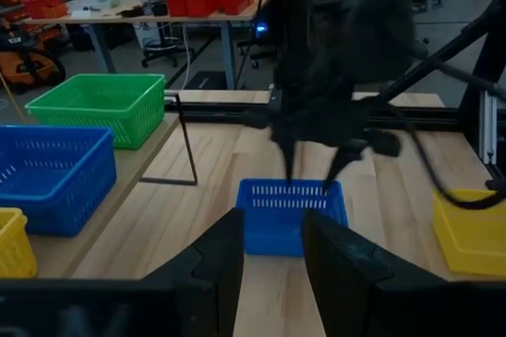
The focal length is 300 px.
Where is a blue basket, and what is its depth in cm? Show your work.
Pixel: (290, 217)
Endpoints: (291, 256), (293, 181)
Apparent size = sqrt((293 - 291)^2 + (256 - 181)^2) = 75 px
True size: about 10.8 cm
Depth = focal length * true size / apparent size = 300 * 10.8 / 75 = 43.2 cm
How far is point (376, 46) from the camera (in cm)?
24.8
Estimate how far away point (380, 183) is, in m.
0.539
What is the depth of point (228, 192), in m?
0.545
